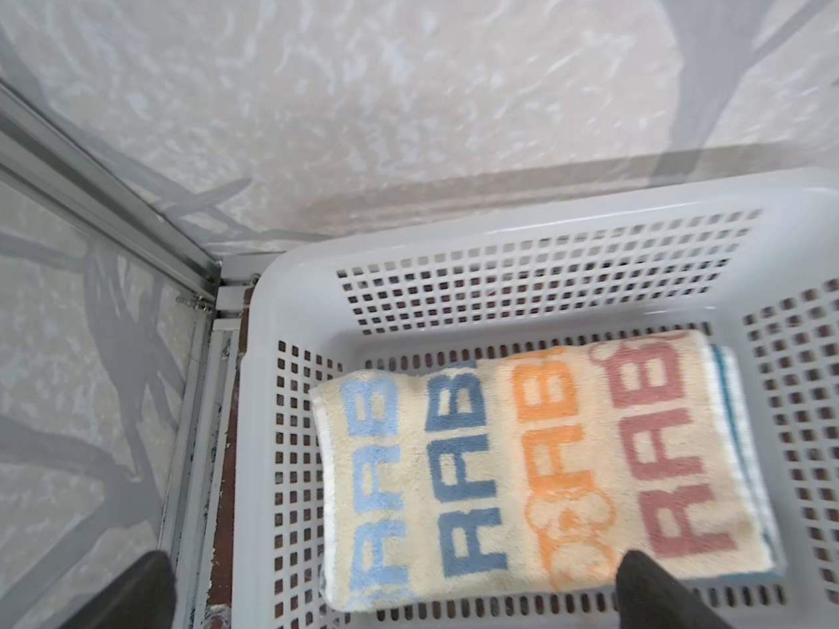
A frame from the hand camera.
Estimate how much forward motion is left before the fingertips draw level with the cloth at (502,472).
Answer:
Roughly 15.0cm.
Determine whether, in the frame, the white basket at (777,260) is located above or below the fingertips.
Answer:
Above.
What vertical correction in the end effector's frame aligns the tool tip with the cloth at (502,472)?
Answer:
Down 11.7cm.
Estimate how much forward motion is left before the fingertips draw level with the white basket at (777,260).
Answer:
Roughly 19.2cm.
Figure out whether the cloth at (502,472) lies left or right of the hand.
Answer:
Right.
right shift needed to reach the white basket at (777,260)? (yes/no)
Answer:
Yes.
